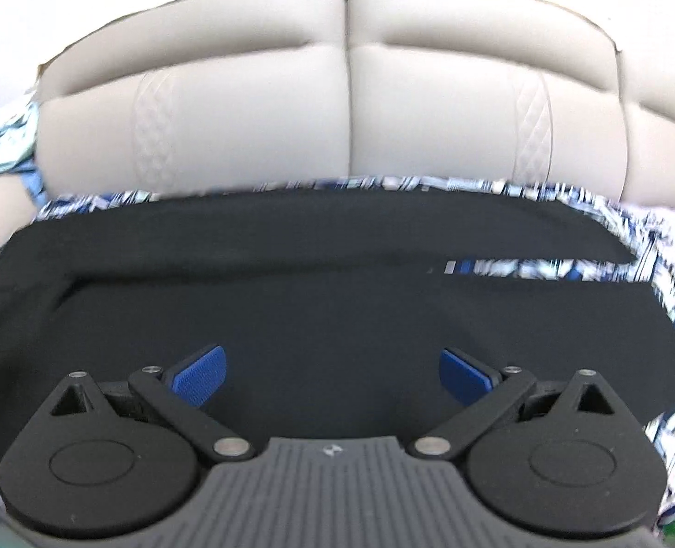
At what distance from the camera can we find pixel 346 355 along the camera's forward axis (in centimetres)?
23.5

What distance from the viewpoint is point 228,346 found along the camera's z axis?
9.56 inches

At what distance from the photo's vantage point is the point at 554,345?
0.230m

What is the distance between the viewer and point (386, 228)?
0.364m

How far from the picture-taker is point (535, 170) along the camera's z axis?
518 mm

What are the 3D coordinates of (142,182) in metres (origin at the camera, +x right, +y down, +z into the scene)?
(-0.345, -0.161, 0.524)

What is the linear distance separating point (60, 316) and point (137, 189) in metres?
0.350

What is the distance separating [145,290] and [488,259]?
33.3 cm

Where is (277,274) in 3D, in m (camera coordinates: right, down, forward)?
(-0.054, 0.001, 0.307)

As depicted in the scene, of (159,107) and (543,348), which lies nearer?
(543,348)

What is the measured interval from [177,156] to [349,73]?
0.322 m

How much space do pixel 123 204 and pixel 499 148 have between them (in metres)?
0.626

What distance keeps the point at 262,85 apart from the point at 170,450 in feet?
1.837

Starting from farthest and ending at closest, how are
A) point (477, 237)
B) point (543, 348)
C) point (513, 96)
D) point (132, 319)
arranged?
point (513, 96), point (477, 237), point (132, 319), point (543, 348)

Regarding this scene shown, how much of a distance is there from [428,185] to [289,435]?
437 mm

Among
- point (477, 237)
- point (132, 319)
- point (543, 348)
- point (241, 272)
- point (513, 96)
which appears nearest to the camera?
point (543, 348)

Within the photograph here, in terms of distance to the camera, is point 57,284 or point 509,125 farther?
point 509,125

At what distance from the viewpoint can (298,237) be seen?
357 mm

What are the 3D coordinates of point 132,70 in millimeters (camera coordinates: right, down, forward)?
(-383, -379, 476)

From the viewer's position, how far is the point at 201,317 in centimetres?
26.4

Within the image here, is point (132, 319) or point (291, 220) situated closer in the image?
point (132, 319)

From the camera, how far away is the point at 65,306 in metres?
0.261

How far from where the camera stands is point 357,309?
0.271 meters
